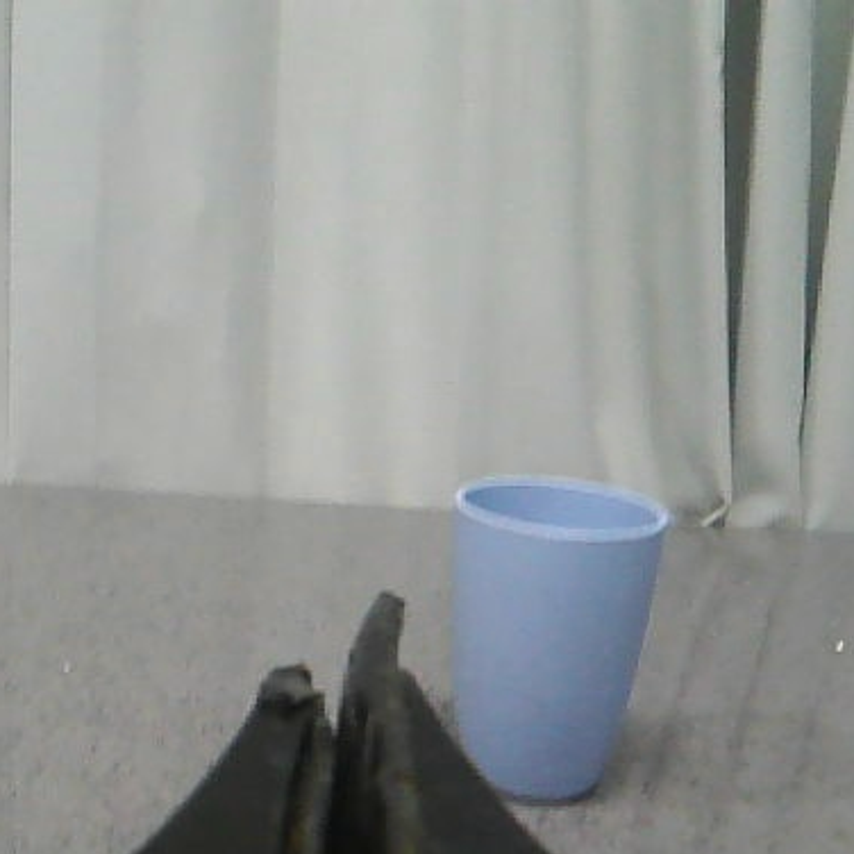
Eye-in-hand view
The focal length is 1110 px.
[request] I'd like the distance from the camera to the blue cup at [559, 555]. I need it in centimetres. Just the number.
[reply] 38.2
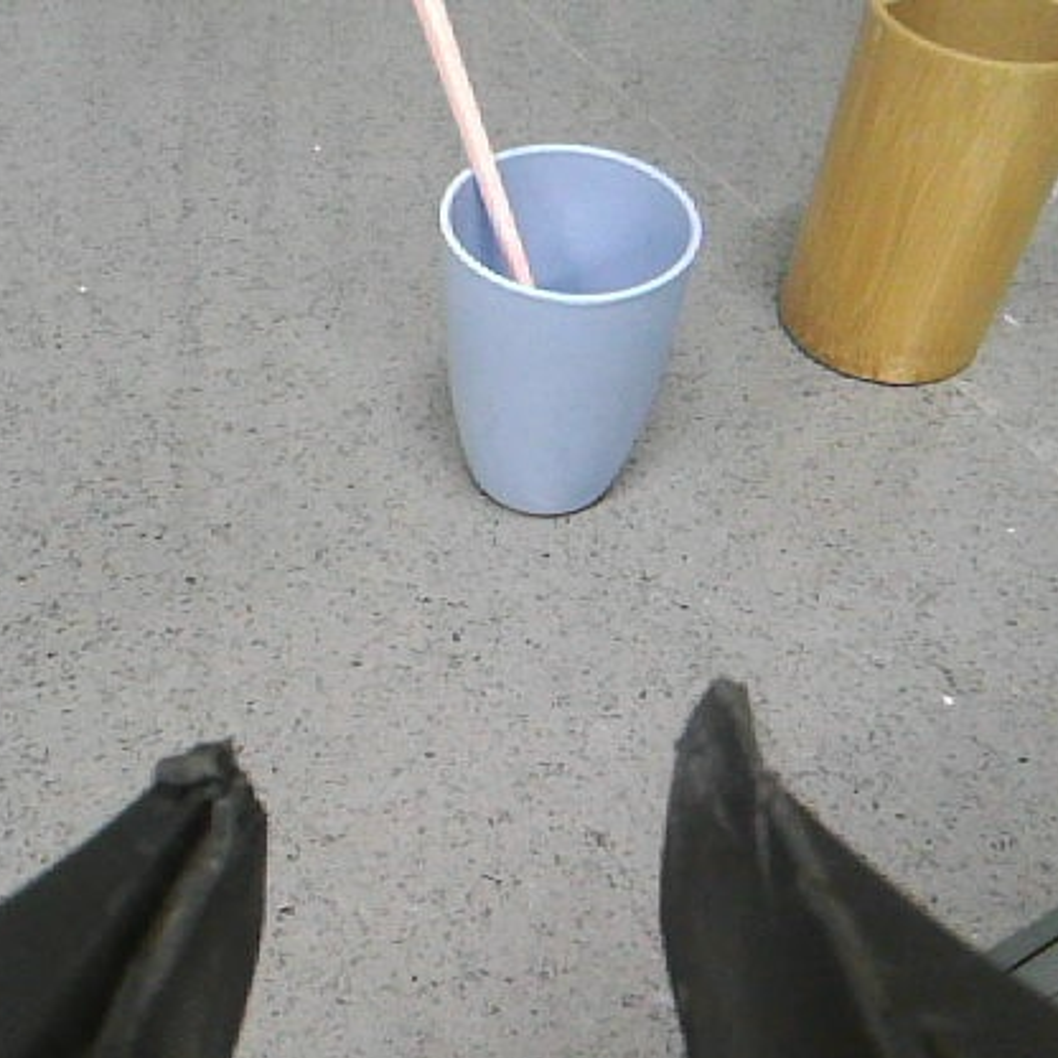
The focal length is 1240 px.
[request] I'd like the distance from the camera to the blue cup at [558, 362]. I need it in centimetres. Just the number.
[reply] 36.8
